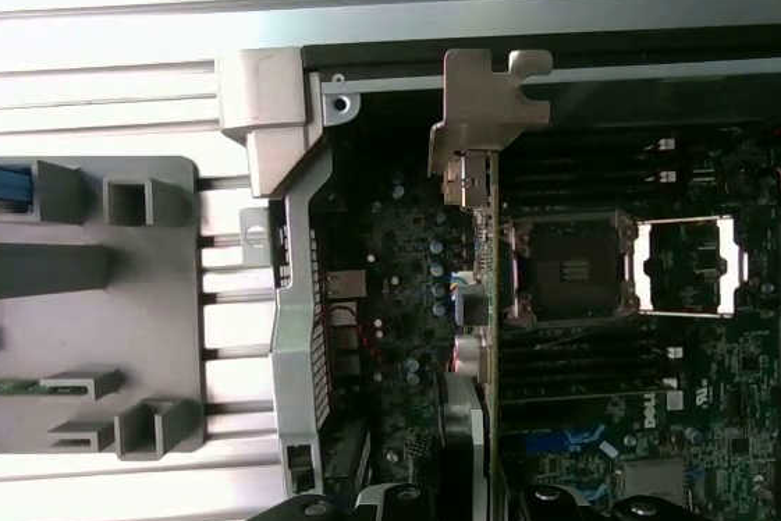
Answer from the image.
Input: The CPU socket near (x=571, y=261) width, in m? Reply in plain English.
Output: I'd say 0.081 meters.
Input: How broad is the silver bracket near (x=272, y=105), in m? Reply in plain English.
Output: 0.041 meters, roughly.
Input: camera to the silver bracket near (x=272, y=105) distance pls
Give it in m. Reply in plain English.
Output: Somewhere near 0.211 meters.
